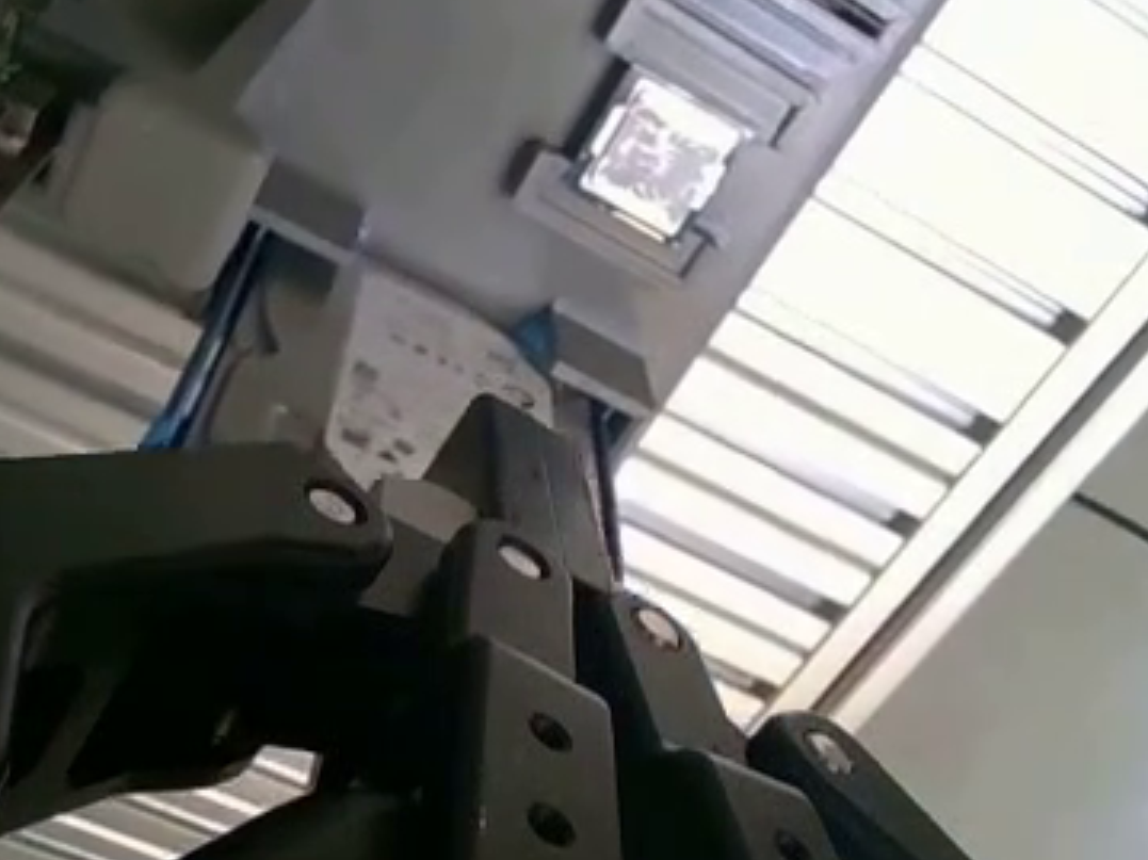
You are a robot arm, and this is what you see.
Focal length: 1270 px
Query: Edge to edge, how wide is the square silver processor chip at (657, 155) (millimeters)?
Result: 36 mm
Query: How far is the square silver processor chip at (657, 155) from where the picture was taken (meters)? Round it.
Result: 0.33 m
